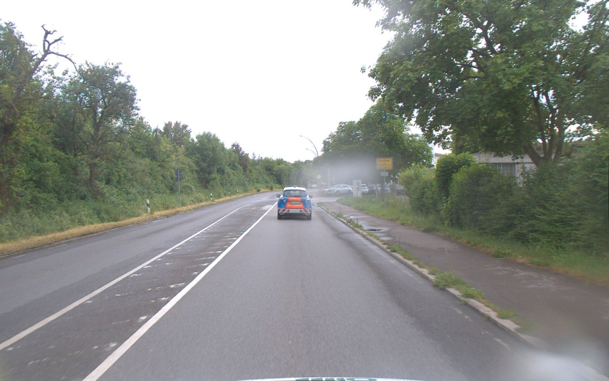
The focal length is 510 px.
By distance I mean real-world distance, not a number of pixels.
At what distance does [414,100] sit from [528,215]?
4.20 meters

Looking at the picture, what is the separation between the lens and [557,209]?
1173 centimetres

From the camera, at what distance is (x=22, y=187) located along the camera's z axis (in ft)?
64.3

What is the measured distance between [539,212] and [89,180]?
2465cm

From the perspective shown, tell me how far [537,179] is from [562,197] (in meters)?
1.24

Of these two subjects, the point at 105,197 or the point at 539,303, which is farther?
the point at 105,197

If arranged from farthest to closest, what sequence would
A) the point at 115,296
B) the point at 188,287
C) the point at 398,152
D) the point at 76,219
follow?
the point at 398,152 → the point at 76,219 → the point at 188,287 → the point at 115,296

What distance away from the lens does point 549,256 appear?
33.8ft

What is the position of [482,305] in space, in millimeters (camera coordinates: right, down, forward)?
(2256, 1471, 6681)

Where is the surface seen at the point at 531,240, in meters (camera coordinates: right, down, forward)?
(5.75, 1.31, 13.25)

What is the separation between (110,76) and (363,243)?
18.1m

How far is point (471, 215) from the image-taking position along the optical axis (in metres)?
17.4

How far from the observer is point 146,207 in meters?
35.0

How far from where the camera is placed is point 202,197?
58051 millimetres

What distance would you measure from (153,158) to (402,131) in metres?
25.5

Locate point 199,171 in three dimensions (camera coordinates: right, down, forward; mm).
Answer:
(-14869, -2088, 69310)

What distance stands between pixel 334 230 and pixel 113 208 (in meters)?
14.1

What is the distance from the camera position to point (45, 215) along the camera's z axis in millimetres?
21875

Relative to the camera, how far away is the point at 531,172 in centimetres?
1317

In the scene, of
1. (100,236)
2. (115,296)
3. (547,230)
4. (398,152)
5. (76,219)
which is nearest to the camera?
(115,296)

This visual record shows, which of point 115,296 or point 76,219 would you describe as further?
point 76,219

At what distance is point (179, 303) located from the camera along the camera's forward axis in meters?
6.89

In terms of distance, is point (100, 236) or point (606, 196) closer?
point (606, 196)
